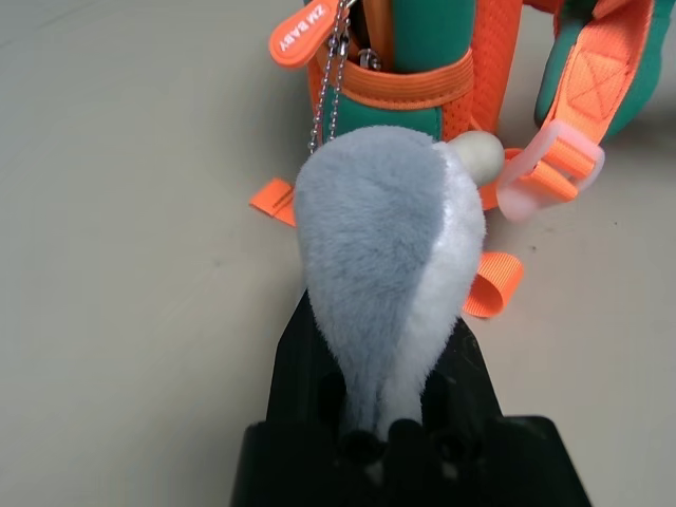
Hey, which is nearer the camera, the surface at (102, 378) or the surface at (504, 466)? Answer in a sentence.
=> The nearer one is the surface at (504, 466).
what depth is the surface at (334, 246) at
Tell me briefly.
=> Approximately 3.5 inches.
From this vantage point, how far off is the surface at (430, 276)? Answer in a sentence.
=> I'd say 3.3 inches.
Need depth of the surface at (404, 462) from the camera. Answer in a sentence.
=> It's 2.5 inches away.
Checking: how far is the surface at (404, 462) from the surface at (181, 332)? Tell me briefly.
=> Best guess: 6.6 inches.
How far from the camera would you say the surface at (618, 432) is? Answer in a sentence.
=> The camera is 7.0 inches from the surface at (618, 432).
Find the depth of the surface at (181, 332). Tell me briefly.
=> Estimated at 8.0 inches.
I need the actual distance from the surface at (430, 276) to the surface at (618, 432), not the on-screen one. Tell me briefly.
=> 6.1 inches or so.
